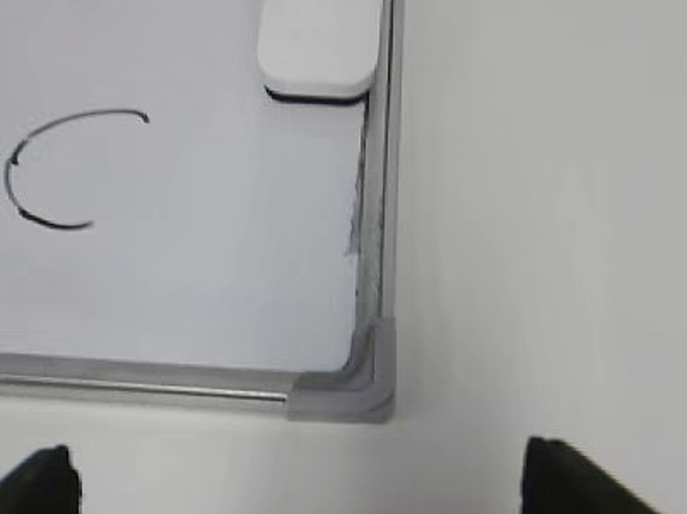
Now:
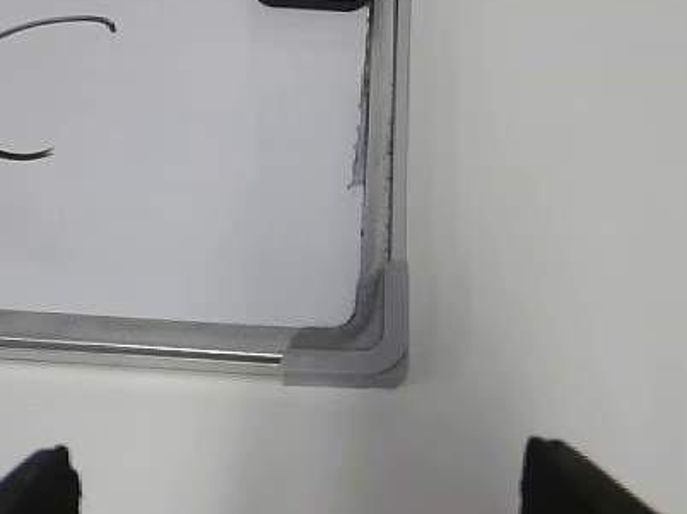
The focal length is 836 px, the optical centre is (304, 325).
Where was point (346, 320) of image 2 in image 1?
[341, 366]
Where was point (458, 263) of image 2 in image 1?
[436, 319]
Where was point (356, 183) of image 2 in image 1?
[352, 251]
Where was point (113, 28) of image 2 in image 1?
[146, 119]
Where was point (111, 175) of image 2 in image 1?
[143, 241]
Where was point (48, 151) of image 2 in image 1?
[89, 223]
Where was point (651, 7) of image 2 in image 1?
[604, 101]
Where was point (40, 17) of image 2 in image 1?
[82, 106]
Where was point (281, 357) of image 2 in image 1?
[285, 397]
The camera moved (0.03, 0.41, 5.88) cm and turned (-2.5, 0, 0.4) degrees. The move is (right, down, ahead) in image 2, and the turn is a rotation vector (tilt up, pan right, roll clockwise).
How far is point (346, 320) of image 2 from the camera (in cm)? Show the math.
Same point in image 1: (341, 366)
Lens distortion: small
Corrected for the turn = (341, 366) rotated by (2.5, 0, -0.4) degrees = (341, 329)
Disparity in y = 329 - 320 = 9 px, too small to triangulate
Depth by eye: about 31.6 cm
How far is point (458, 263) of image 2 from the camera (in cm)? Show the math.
Same point in image 1: (436, 319)
Lens distortion: small
Corrected for the turn = (436, 319) rotated by (2.5, 0, -0.4) degrees = (436, 282)
Disparity in x = 436 - 458 = -22 px
Pixels from centre = 436 - 304 = 132 px
Depth = (focal length * move right - pixels from centre * move ahead) / disparity = (836 * 0.03 - 132 * 5.88) / (-22) = (25.08 - 776.16) / (-22) = -751.08 / (-22) = 34.1 cm
